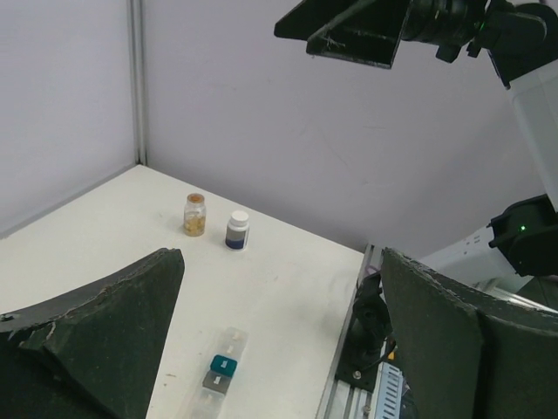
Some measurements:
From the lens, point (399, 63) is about 693 mm away.
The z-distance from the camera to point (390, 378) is 614 mm.
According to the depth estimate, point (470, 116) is 694 mm from the camera.
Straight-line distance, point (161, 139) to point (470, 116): 798 mm.
